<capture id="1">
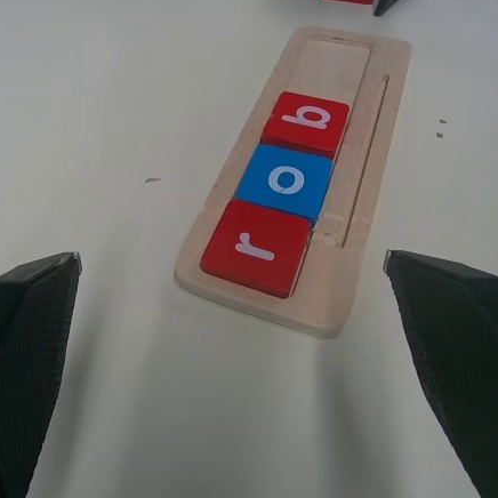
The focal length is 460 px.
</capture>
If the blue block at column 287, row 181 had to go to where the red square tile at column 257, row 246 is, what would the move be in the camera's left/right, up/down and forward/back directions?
1.4 centimeters to the left, 2.4 centimeters down and 1.7 centimeters back.
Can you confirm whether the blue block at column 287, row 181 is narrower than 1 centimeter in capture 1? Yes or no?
No.
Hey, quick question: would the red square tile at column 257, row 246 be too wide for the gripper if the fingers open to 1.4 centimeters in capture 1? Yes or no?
Yes.
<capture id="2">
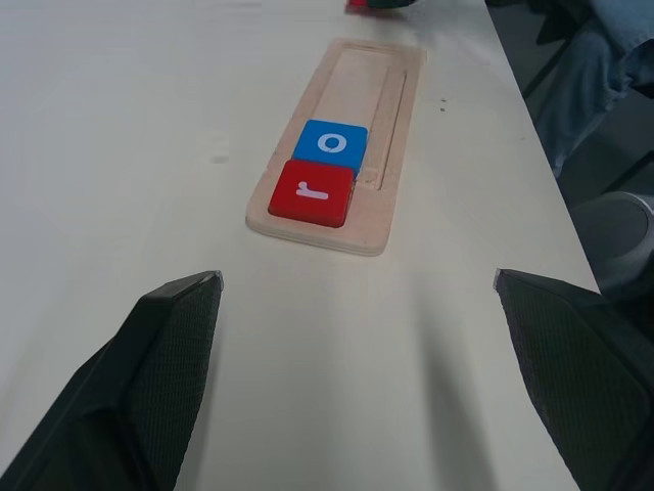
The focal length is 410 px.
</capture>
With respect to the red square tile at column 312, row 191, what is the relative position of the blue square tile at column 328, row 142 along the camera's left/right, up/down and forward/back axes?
0.7 centimeters to the right, 2.6 centimeters up and 2.1 centimeters forward.
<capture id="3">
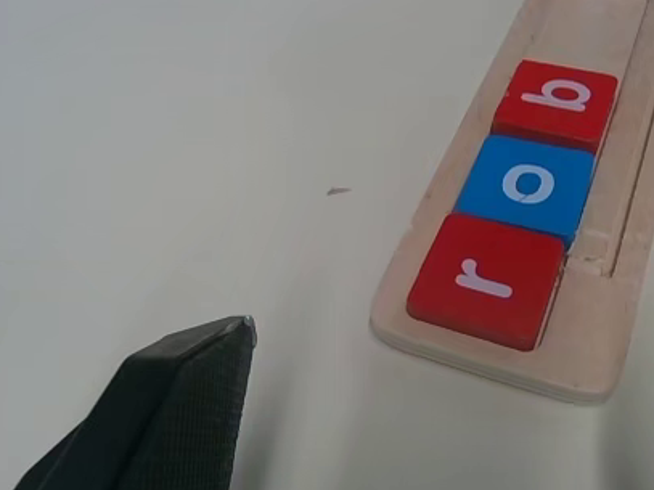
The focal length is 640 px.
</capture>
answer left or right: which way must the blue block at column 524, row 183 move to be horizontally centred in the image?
Left.
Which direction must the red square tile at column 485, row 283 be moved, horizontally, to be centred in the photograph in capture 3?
Left.
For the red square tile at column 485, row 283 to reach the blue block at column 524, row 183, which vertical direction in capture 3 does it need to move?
Up.
